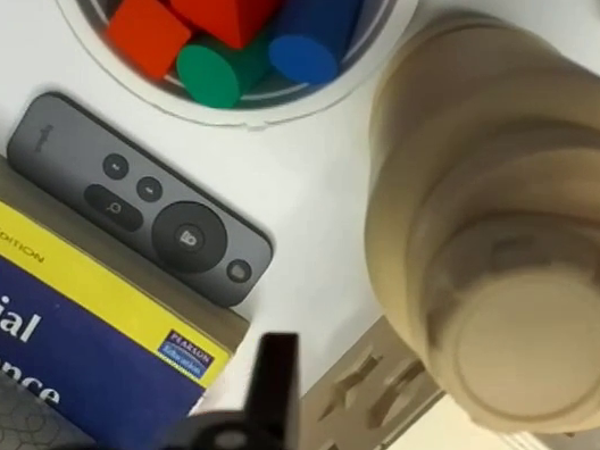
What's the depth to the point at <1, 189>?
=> 0.408 m
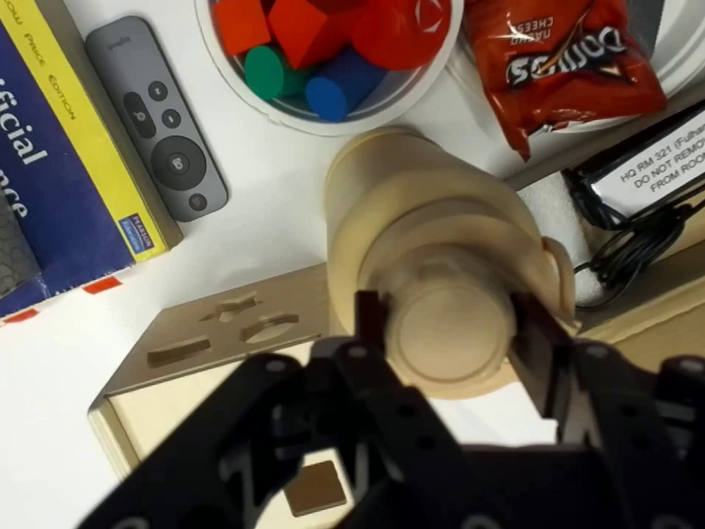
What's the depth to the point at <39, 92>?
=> 0.333 m
